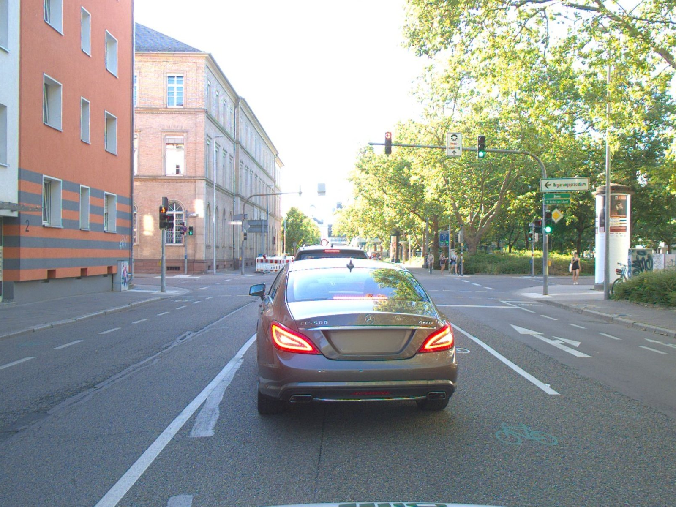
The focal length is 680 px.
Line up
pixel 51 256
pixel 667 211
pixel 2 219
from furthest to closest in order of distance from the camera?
pixel 667 211
pixel 51 256
pixel 2 219

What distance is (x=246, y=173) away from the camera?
2472 inches

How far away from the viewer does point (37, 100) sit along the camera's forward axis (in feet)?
62.1

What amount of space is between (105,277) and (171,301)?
151 inches

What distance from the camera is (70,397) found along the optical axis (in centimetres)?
763

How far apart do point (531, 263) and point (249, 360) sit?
1600 inches

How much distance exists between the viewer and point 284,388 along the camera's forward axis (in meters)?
5.70

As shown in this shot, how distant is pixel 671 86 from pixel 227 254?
39840 millimetres

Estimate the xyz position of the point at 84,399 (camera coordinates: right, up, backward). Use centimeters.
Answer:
(-275, -150, -749)

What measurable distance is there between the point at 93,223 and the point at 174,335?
463 inches

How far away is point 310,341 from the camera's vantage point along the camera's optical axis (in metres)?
5.66

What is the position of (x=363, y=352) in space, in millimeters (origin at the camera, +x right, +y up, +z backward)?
(214, -781, -5665)

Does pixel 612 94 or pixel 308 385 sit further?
pixel 612 94

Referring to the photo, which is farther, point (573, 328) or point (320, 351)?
point (573, 328)

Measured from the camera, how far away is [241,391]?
25.2ft

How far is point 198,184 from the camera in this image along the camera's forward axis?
146ft

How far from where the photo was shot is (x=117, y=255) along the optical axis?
25.6 m

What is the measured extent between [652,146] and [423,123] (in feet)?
58.5

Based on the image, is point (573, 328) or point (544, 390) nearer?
point (544, 390)

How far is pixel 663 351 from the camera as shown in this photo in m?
11.4

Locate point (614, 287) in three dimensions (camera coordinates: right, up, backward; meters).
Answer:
(9.22, -1.08, -22.52)

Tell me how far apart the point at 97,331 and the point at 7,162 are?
20.9 feet

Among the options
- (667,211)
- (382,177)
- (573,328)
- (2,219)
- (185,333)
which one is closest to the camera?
(185,333)
